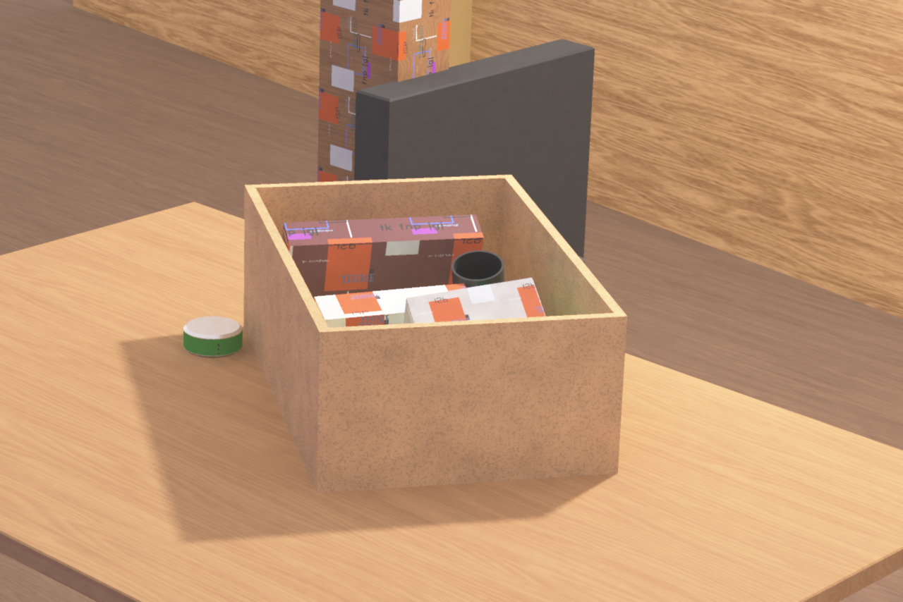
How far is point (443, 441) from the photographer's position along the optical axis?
3.405 m

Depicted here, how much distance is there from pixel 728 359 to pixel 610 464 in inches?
98.43

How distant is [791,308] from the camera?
20.546ft

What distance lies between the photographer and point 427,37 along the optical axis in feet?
16.396

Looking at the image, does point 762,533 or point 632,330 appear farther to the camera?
point 632,330

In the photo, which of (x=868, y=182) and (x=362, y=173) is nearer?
(x=362, y=173)

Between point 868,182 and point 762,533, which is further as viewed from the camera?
point 868,182

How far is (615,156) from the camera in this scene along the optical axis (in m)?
6.869

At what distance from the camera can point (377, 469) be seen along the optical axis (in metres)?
3.398

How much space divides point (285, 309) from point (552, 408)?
15.71 inches

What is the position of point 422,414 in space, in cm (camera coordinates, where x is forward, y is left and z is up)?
(338.5, 3.7, -14.5)

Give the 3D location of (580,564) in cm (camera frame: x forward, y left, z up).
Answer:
(321.9, -15.7, -32.0)

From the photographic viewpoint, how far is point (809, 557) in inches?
128.37

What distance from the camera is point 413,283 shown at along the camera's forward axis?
3790mm

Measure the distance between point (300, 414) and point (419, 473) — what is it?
0.606 feet

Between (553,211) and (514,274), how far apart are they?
55.34 inches

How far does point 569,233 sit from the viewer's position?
5.356 metres
